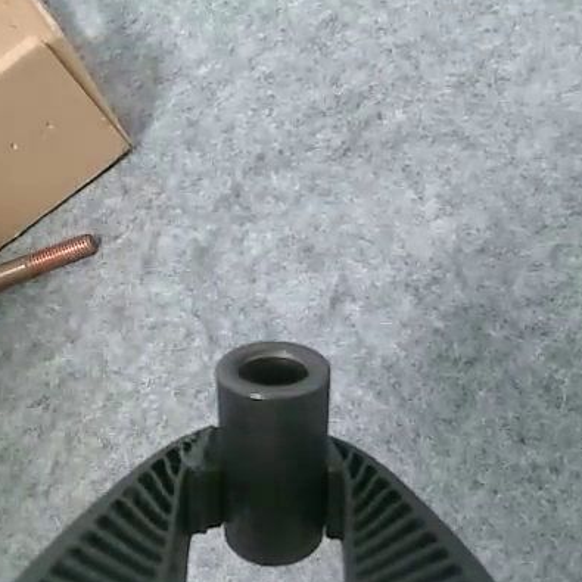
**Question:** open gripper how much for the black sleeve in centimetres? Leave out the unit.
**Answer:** 1.9

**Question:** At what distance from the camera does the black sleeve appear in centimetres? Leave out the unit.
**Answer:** 11.2

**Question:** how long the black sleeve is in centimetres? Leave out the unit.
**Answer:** 4.2

